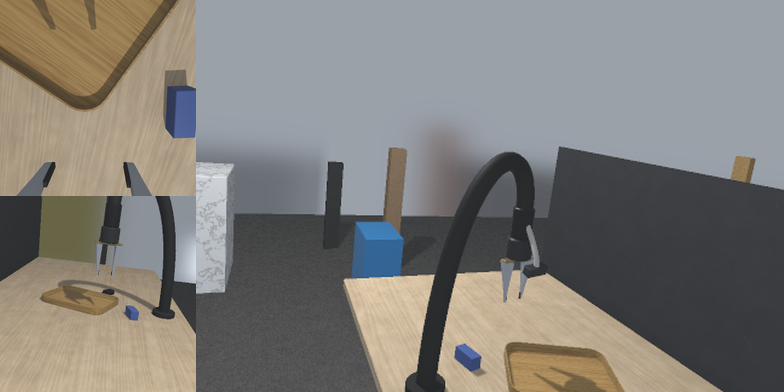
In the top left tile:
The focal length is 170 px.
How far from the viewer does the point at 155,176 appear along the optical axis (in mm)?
293

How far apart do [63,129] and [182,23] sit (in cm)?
23.8

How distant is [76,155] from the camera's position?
29.0 cm

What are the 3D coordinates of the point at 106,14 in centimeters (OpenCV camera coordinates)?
(1.2, -11.5, 23.0)

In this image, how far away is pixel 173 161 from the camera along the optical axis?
28.5cm

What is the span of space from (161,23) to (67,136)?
0.713ft

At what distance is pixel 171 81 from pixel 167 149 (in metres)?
0.11

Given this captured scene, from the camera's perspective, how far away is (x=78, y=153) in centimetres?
28.8

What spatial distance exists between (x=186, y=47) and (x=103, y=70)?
4.85 inches

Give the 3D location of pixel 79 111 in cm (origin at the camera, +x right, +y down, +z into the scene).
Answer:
(-2.9, 2.2, 27.0)

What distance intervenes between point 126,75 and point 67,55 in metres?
0.09

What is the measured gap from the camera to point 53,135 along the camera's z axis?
11.11 inches

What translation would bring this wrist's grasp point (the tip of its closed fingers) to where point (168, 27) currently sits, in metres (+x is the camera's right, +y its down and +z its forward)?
(0.104, -0.144, 0.119)

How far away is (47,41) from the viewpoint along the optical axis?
9.56 inches

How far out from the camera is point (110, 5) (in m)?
0.23

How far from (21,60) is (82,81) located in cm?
9.5

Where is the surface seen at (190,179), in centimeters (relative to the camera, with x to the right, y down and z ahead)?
(16.2, 14.2, 29.1)

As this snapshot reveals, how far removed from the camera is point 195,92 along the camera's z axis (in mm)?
219

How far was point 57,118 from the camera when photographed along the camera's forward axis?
274 millimetres
